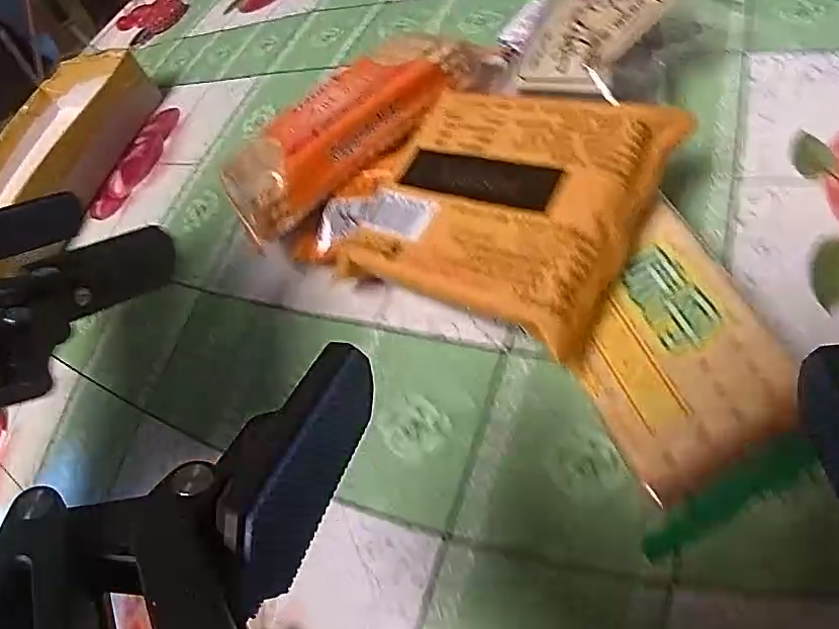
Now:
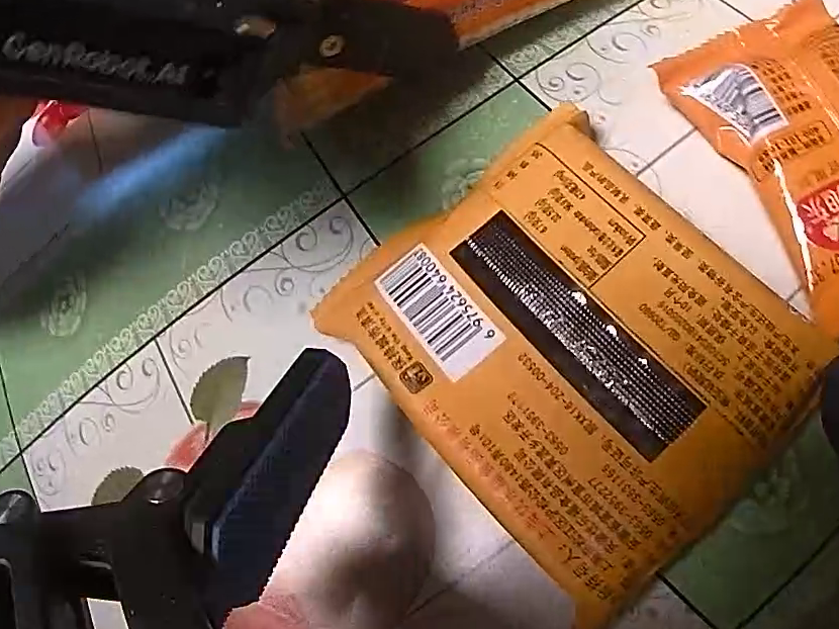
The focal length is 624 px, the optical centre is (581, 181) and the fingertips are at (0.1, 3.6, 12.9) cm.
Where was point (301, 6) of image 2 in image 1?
[46, 280]
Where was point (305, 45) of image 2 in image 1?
[64, 307]
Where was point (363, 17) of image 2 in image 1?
[91, 264]
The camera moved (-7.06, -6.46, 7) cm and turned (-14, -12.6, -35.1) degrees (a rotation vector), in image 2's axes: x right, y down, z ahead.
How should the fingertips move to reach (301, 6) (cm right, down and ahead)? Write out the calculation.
In image 1: (46, 280)
Lens distortion: too large to triangulate
Depth by eye ~ 11.5 cm
Right of the camera ~ -5.7 cm
Down from the camera ~ -3.6 cm
Offset = (right, down, depth) - fingertips = (-5.7, -3.6, 11.5) - (0.1, 3.6, 12.9) = (-5.8, -7.2, -1.4) cm
Between the fingers? no
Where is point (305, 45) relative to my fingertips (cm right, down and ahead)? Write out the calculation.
In image 1: (64, 307)
Lens distortion: too large to triangulate
Depth by eye ~ 12.2 cm
Right of the camera ~ -5.9 cm
Down from the camera ~ -2.9 cm
Offset = (right, down, depth) - fingertips = (-5.9, -2.9, 12.2) - (0.1, 3.6, 12.9) = (-6.0, -6.5, -0.7) cm
Between the fingers? no
